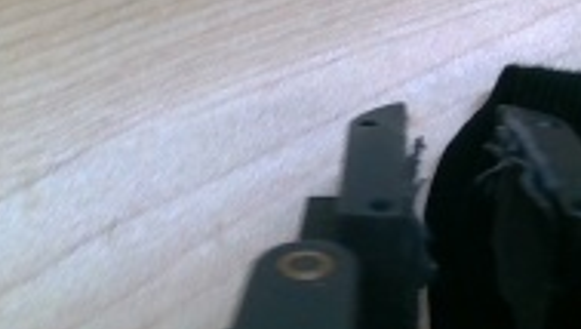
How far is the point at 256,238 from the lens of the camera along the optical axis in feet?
0.366

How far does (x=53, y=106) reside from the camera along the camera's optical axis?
0.117 meters

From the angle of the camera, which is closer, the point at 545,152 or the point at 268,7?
the point at 545,152

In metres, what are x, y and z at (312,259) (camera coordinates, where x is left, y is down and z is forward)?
(-0.003, 0.011, 0.074)

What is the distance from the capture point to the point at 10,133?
0.379 feet

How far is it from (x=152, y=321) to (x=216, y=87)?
0.040 metres

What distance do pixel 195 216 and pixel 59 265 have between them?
0.072 feet

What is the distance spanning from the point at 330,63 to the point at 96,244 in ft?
0.161

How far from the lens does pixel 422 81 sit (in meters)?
0.118

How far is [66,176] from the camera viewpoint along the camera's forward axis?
4.49 inches

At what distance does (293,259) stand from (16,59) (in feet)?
0.228

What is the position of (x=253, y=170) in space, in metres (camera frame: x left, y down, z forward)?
(0.006, 0.001, 0.114)

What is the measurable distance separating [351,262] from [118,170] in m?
0.055

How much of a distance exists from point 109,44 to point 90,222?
0.031 m

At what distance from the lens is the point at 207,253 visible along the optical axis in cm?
11.1

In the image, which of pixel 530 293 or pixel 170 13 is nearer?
pixel 530 293

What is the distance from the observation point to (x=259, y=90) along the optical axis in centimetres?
11.8

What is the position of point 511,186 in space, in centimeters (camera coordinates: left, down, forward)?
(-2.9, 0.3, 8.5)

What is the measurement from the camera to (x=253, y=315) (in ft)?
0.217

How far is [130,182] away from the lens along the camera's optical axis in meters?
0.114

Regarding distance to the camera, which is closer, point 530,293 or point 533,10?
point 530,293
